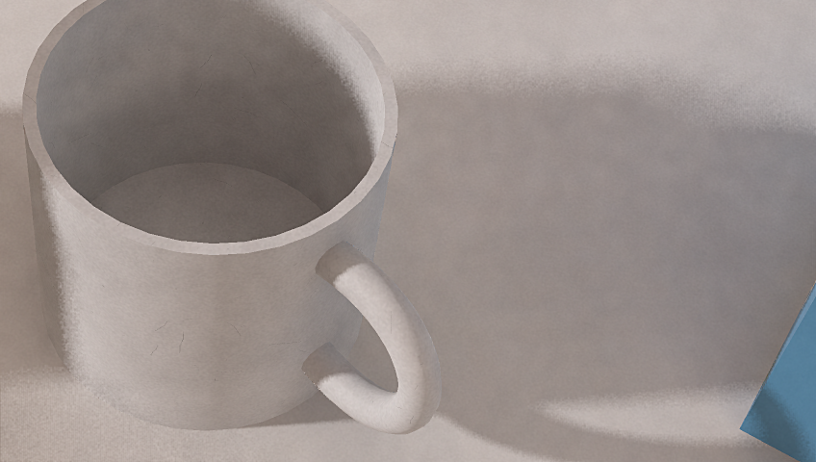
What is the distance between the camera and the mug @ (218, 169) (cm)?
45.9
What distance separates pixel (301, 91) from the camera (cm)?
42.6
How far is pixel (658, 325) located from pixel (68, 51) (cm)?
17.3
How far off is pixel (68, 51) from whoever took this picture (cm)?
39.2
i need the depth for pixel (659, 128)
(in cm)
49.3
Tell me how far into the scene pixel (658, 325) sits, measured from the camera. (in cm)
45.1
Estimate depth: pixel (133, 299). (in cm)
37.2
depth of pixel (267, 449)
(in cm)
41.5
